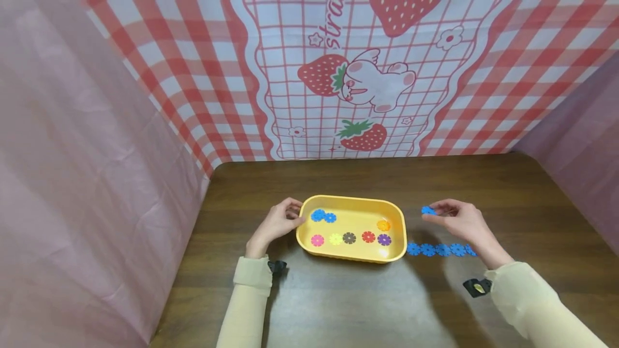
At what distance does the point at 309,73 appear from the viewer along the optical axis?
0.495 metres

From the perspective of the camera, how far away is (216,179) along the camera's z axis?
2.381ft

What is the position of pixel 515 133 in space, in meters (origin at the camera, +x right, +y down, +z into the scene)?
(0.594, -0.124, 0.661)

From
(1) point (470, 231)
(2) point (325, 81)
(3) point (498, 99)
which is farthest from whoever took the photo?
(3) point (498, 99)

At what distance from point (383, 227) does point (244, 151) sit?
18.92 inches

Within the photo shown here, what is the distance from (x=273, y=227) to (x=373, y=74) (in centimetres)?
40.8

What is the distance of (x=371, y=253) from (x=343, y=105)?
39.6 cm

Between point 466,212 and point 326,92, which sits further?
point 326,92

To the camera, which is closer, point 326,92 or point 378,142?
point 326,92

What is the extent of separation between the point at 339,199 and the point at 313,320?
30.6 cm

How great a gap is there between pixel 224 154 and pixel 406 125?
555mm

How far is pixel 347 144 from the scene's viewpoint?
0.696 meters

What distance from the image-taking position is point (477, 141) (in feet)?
2.265

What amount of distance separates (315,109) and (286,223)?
312 millimetres

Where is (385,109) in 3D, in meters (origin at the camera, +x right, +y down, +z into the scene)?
(0.200, -0.174, 0.573)

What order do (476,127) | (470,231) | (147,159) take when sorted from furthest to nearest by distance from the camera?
(476,127) → (147,159) → (470,231)

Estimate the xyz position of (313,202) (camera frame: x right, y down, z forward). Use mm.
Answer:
(23, 86, 614)

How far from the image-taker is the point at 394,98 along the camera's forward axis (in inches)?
21.39

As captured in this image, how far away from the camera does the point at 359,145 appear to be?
0.699 m

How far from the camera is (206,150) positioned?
705 mm

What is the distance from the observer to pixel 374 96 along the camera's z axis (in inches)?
21.15

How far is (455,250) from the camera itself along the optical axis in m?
0.554

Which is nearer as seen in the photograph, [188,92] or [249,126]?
[188,92]
